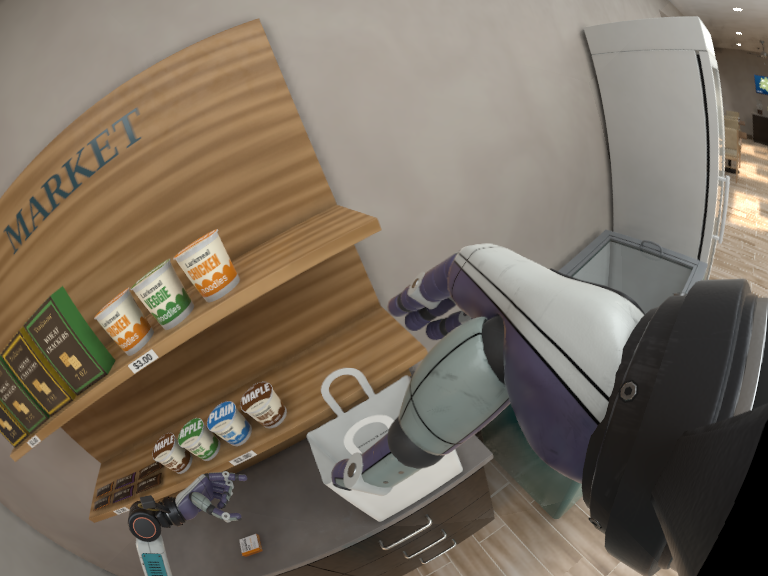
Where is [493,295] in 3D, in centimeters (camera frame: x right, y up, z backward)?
(3.3, -0.2, -8.8)

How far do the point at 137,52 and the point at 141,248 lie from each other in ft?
1.62

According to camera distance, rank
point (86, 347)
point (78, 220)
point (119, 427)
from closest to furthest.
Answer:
point (86, 347) < point (78, 220) < point (119, 427)

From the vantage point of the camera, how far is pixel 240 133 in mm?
568

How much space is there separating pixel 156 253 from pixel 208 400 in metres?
0.45

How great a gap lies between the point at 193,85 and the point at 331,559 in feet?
4.18

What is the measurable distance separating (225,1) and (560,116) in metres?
1.25

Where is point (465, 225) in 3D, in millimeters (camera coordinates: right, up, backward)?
(266, 204, -951)

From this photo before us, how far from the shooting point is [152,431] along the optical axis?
0.69 metres

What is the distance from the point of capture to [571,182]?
3.700 feet

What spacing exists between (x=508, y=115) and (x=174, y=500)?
4.601ft

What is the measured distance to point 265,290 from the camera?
1.558 feet

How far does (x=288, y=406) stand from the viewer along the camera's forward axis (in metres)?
0.66

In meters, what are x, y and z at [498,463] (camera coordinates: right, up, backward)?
(0.629, -0.965, -1.394)

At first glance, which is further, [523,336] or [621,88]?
[621,88]

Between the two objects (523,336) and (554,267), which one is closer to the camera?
(523,336)

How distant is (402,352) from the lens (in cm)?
68.7

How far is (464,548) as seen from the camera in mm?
1056

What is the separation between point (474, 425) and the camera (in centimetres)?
8.1

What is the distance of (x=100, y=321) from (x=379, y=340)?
24.82 inches

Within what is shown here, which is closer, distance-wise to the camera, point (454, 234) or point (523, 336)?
point (523, 336)

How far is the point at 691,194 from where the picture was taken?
84.3 cm

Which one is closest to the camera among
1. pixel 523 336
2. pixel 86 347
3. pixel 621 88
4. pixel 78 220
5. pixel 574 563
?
pixel 523 336
